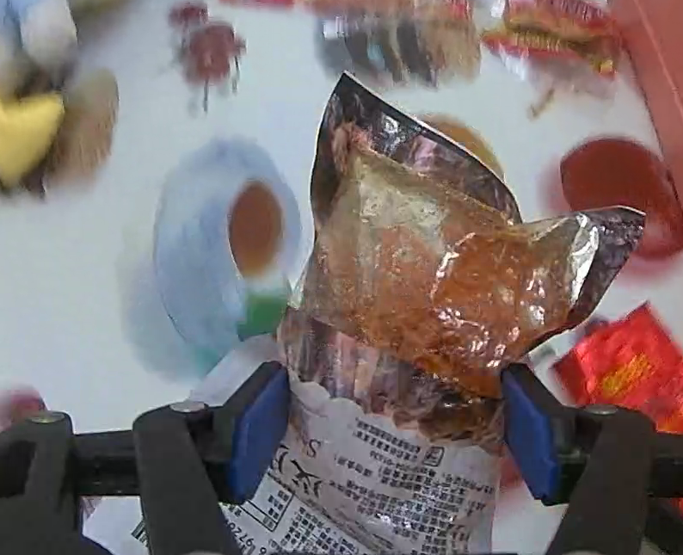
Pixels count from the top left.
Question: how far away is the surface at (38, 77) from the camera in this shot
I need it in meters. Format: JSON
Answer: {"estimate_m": 0.292}

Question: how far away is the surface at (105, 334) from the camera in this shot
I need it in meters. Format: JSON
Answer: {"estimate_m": 0.270}

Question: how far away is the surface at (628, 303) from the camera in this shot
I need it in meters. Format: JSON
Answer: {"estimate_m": 0.305}

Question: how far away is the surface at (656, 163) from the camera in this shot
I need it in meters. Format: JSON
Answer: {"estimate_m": 0.351}

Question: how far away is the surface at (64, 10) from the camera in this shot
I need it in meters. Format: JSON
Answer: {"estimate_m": 0.268}

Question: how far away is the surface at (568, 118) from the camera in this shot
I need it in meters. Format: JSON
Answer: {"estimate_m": 0.357}

